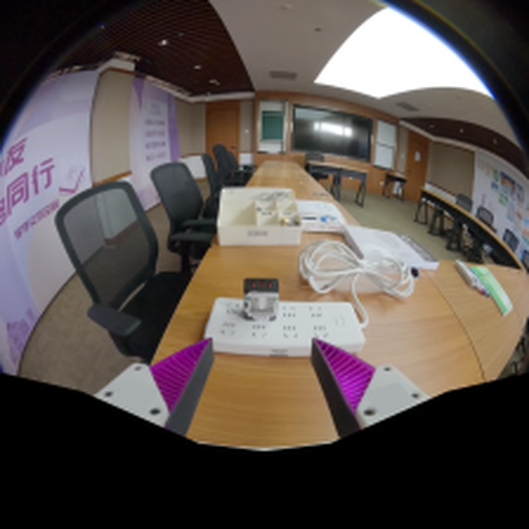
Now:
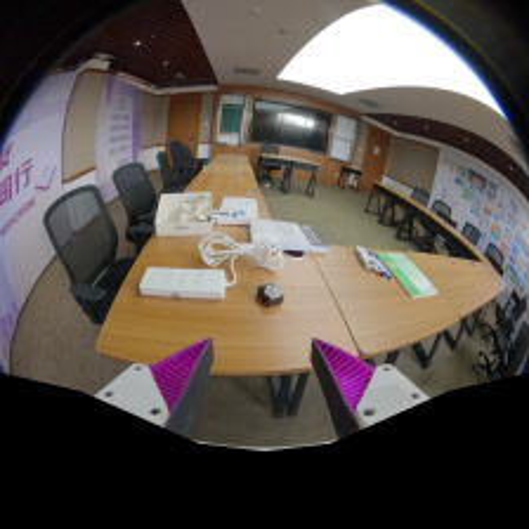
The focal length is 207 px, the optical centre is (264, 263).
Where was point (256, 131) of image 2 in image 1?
[298, 139]
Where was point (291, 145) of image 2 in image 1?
[334, 153]
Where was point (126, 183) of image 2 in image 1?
[167, 184]
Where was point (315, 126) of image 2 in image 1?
[355, 133]
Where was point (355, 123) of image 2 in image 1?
[394, 129]
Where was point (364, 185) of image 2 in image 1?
[409, 193]
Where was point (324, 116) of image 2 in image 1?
[363, 122]
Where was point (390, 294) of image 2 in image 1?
[492, 315]
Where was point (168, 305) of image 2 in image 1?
[267, 372]
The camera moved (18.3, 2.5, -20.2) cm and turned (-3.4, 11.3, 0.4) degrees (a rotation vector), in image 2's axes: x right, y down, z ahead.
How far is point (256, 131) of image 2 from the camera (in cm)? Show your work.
Same point in image 1: (298, 139)
Lens distortion: too large to triangulate
Depth by eye ~ 475.2 cm
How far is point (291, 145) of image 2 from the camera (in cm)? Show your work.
Same point in image 1: (334, 153)
Lens distortion: too large to triangulate
Depth by eye ~ 511.2 cm
